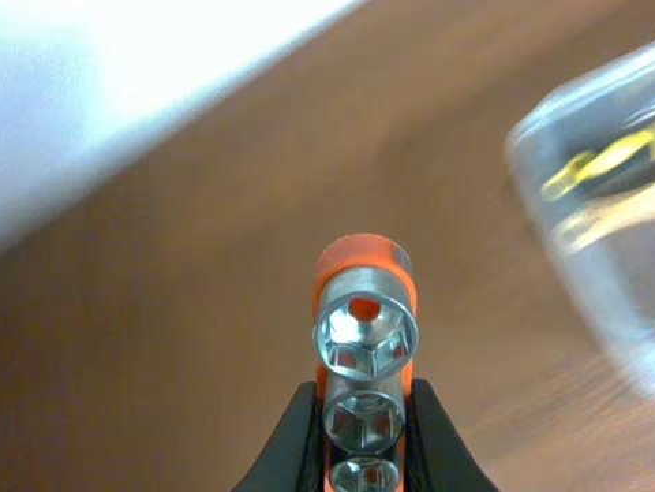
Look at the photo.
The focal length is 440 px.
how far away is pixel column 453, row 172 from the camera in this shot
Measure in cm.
36.5 cm
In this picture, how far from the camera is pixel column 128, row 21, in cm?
37.3 cm
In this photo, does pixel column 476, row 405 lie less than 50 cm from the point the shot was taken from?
Yes
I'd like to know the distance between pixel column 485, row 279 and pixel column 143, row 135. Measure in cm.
36.7 cm
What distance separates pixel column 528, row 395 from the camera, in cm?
32.8 cm
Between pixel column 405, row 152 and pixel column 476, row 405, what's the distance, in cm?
21.7 cm
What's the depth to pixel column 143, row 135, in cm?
47.4 cm
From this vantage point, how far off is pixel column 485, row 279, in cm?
34.8 cm
